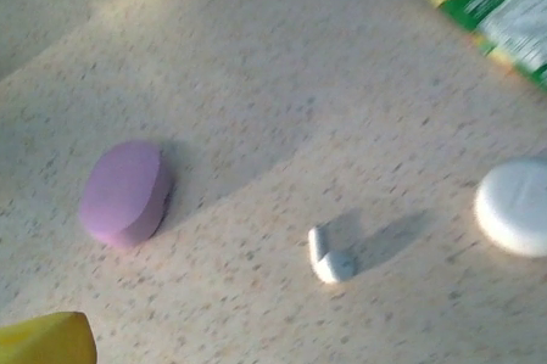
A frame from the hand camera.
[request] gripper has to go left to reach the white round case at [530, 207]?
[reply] No.
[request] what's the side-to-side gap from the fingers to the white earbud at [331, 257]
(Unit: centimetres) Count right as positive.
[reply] +0.3
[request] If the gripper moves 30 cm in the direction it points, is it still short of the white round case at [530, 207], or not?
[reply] No.
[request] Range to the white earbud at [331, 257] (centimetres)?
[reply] 22.9
